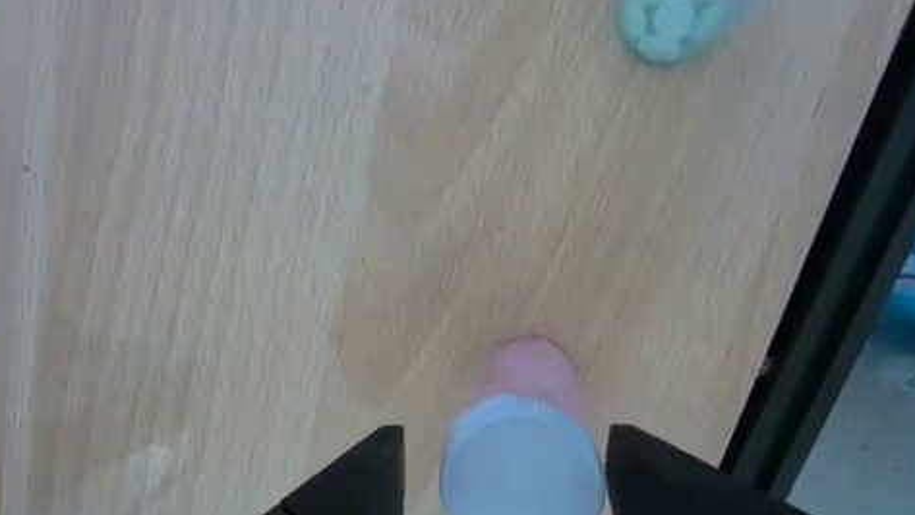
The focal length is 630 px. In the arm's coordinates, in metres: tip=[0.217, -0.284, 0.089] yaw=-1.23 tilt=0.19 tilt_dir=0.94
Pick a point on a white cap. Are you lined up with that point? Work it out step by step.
White cap: at (523, 486)
Where the gripper would land: (502, 457)
Offset right in the image ≈ 0.003 m
Offset up in the image ≈ -0.001 m
Image right, in the arm's axes = (cos(yaw), sin(yaw)) = (cos(-1.23), sin(-1.23)) = (0.334, -0.942)
Image up, in the arm's axes = (-sin(yaw), cos(yaw)) = (0.942, 0.334)
Move = offset right · image right + offset up · image up = 0.003 · (0.334, -0.942) + (-0.001) · (0.942, 0.334) = (0.000, -0.003) m
Target = tip + move = (0.217, -0.284) + (0.000, -0.003) = (0.217, -0.287) m
Length of the move = √(0.000² + (-0.003)²) = 0.003 m
Lined up (within 0.02 m)? 0.003 < 0.02, so yes
